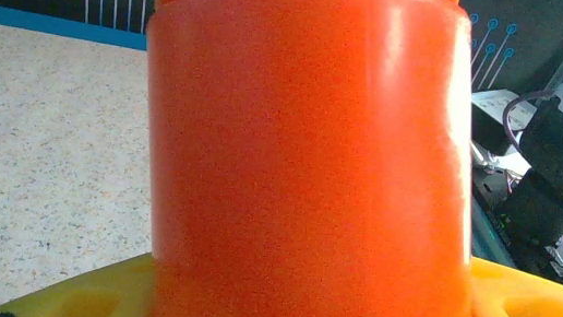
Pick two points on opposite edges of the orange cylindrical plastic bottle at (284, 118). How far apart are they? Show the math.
Real size ≈ 4.7 cm
Endpoints: (151, 118), (468, 118)
Size in the image = 468 − 151 = 317 px
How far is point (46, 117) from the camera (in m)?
0.40
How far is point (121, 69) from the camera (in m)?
0.51
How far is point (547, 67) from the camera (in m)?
0.73
